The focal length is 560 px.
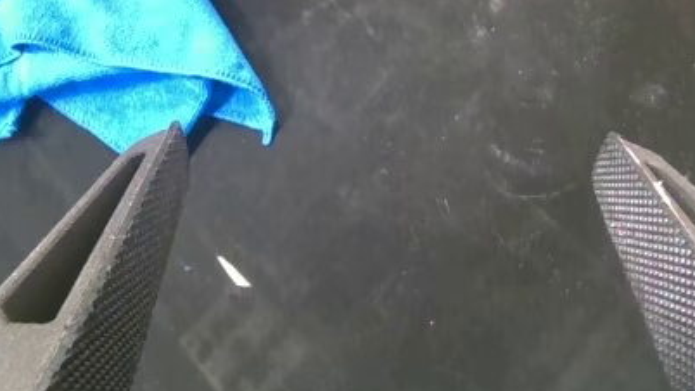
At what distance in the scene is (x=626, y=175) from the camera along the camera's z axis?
0.344 feet

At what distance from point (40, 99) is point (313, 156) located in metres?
0.17

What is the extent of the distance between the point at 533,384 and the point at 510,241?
0.192ft

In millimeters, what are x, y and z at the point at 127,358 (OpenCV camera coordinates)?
(-37, 27, 95)

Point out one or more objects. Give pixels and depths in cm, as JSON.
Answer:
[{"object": "towel", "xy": [59, 7], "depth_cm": 28.7}]

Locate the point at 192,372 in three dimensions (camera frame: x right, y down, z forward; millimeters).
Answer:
(-73, 83, 267)

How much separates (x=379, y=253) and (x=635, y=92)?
131 mm

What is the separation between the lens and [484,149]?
0.25m

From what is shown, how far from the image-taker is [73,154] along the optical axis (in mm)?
307

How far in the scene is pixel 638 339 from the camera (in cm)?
22.2

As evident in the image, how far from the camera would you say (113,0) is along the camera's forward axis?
0.939ft

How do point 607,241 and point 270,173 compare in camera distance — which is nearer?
point 607,241

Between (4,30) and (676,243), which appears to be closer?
(676,243)

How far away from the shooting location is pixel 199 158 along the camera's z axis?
288mm

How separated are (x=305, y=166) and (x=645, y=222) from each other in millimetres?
189

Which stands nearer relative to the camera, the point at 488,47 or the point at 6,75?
the point at 488,47

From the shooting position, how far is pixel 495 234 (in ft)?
0.80

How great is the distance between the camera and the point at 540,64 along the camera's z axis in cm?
25.2
